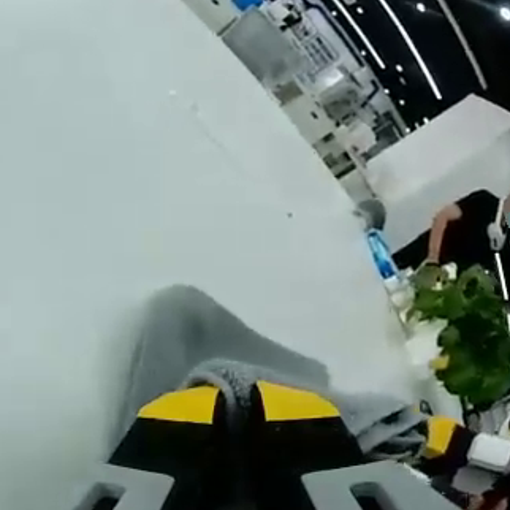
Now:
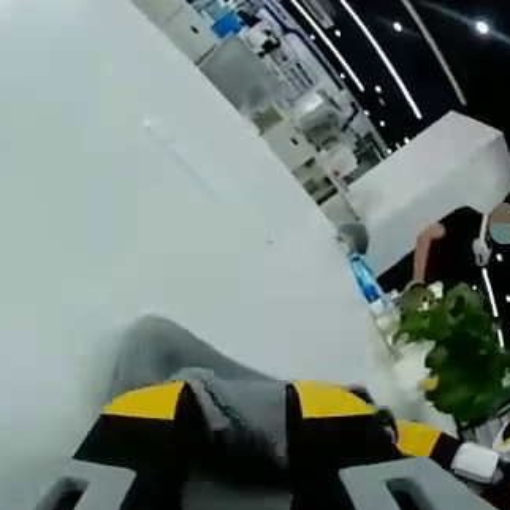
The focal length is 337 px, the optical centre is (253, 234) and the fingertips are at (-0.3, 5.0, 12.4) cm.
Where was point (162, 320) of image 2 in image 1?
[183, 287]
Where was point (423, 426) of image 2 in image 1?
[437, 417]
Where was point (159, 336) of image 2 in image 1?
[184, 307]
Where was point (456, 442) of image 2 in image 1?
[469, 432]
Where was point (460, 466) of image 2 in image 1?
[475, 456]
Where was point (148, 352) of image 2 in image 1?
[174, 325]
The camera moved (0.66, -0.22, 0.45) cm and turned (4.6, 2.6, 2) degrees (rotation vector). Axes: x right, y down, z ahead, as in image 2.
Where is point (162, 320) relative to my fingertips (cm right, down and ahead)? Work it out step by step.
Same point in image 1: (183, 287)
Lens distortion: small
Corrected for the turn = (183, 287) rotated by (-4.6, -2.6, -2) degrees = (168, 319)
Disparity in x = 168 − 162 = 6 px, too small to triangulate
Depth by eye ≈ 20.8 cm
Right of the camera ≈ -5.9 cm
Down from the camera ≈ 5.6 cm
From the fingertips = (right, down, depth) − fingertips = (-5.9, 5.6, 20.8) − (-0.3, 5.0, 12.4) = (-5.6, 0.6, 8.4) cm
Is that point where the fingertips would close? no
